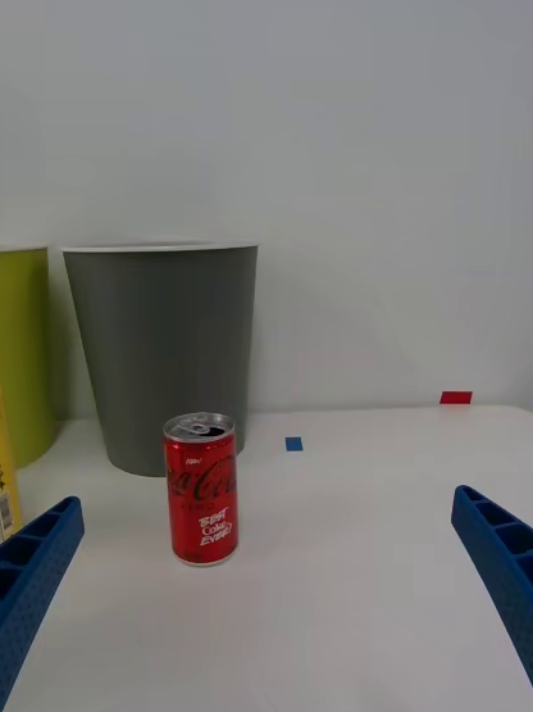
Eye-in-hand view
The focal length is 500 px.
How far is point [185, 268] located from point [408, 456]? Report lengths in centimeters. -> roughly 31.6 centimeters
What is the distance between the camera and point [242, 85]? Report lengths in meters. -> roughly 0.579 meters
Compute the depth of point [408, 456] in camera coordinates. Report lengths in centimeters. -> roughly 55.5 centimeters
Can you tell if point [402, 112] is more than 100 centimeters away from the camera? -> no
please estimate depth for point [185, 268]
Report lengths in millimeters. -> roughly 446 millimeters
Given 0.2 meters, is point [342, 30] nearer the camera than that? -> no
